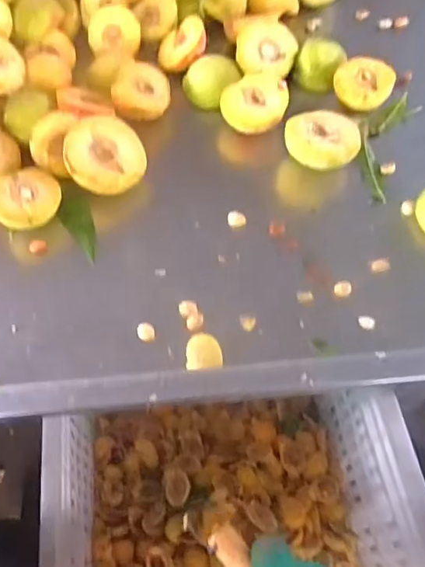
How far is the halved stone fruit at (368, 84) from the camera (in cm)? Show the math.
Edge pixels: (332, 83), (395, 83)
True span ≈ 6.7 cm
Apparent span = 395 − 332 = 63 px
Focal length ≈ 510 px
Depth = focal length × true span ÷ apparent span = 510 × 6.7 ÷ 63 = 54.2 cm
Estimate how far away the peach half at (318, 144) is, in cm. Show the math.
Edge pixels: (284, 140), (361, 140)
True span ≈ 7.6 cm
Apparent span = 361 − 284 = 77 px
Depth = focal length × true span ÷ apparent span = 510 × 7.6 ÷ 77 = 50.3 cm
